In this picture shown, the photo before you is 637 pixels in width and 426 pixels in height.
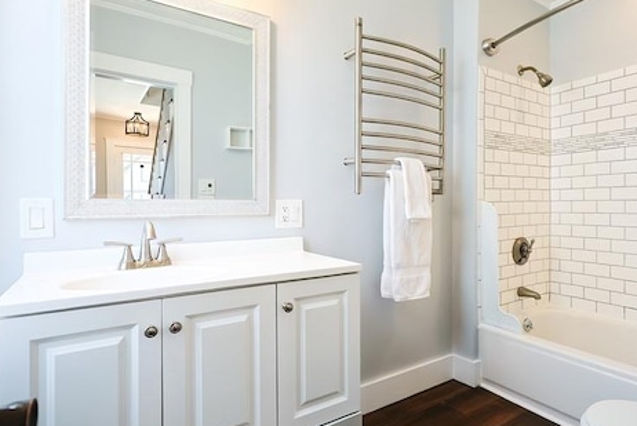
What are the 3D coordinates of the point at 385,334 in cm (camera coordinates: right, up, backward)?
(36, -64, -193)

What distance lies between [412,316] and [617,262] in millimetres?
1301

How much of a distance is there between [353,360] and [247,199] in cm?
77

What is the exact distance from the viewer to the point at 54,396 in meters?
0.92

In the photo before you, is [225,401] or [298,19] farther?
[298,19]

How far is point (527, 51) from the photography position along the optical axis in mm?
2259

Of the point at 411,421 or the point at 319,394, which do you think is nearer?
the point at 319,394

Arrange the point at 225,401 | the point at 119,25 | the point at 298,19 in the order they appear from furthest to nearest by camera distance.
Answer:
1. the point at 298,19
2. the point at 119,25
3. the point at 225,401

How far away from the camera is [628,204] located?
6.53 feet

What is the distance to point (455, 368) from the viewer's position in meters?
2.16

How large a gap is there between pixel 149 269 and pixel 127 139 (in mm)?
470

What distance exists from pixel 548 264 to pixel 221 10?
2422mm

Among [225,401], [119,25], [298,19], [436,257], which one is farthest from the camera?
[436,257]

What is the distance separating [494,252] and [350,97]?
3.83 ft

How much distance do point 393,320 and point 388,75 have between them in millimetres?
1307

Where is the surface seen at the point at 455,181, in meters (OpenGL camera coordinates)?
(0.84, 0.19, -2.16)

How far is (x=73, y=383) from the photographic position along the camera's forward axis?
938mm

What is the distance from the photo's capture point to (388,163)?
5.98 feet

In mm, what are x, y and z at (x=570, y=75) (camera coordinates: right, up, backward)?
(1687, 921, -2277)

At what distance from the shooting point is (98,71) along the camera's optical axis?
4.44 feet

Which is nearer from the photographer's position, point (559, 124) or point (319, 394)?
point (319, 394)

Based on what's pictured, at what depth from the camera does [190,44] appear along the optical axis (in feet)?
4.88

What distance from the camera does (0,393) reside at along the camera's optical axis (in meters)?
0.87
